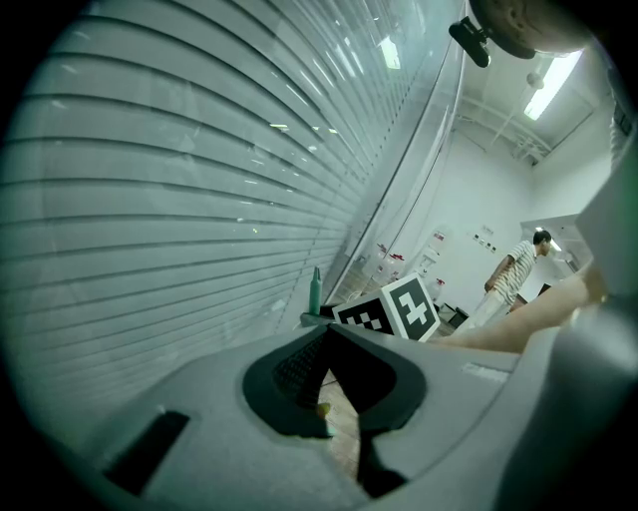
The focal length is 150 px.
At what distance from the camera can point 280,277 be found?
255 mm

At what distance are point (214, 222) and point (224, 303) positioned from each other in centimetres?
11.8

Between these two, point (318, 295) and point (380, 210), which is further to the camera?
point (380, 210)

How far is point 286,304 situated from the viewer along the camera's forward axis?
34.2cm

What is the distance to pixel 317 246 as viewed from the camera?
0.30 meters

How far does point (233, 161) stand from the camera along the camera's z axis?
0.321 feet

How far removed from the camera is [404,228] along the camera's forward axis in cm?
244.5

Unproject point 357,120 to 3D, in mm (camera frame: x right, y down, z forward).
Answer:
(49, -195, 177)

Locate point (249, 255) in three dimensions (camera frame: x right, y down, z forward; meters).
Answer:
(-0.090, 0.004, 0.170)

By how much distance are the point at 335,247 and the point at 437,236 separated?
2.54 m

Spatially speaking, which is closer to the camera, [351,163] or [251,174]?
[251,174]

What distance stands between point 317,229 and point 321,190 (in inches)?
2.93

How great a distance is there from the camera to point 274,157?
0.408 feet

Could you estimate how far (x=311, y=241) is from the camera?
272 millimetres

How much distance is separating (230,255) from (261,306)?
0.15 metres

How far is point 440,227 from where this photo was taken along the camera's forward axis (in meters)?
2.17

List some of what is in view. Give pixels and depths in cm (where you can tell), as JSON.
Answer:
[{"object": "handle", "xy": [315, 289], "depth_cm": 25.5}, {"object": "striped shirt", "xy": [517, 268]}]

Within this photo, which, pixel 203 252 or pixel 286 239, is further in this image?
pixel 286 239
